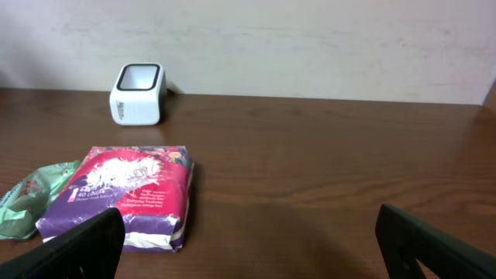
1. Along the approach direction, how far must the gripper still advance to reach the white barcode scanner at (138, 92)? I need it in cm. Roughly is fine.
Still 37 cm.
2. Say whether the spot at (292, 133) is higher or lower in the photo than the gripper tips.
In the photo, the spot at (292, 133) appears higher than the gripper tips.
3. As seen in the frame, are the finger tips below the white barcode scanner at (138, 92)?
Yes.
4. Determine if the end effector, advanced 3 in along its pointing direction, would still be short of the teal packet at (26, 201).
Yes
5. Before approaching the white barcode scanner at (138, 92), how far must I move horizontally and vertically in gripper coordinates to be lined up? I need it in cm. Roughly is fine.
Move the gripper 20 cm to the left and 4 cm down.
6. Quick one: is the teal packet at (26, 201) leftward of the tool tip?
Yes
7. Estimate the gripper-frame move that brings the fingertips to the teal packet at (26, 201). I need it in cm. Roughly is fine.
The hand-frame displacement from the fingertips to the teal packet at (26, 201) is 22 cm to the left, 9 cm down and 13 cm forward.
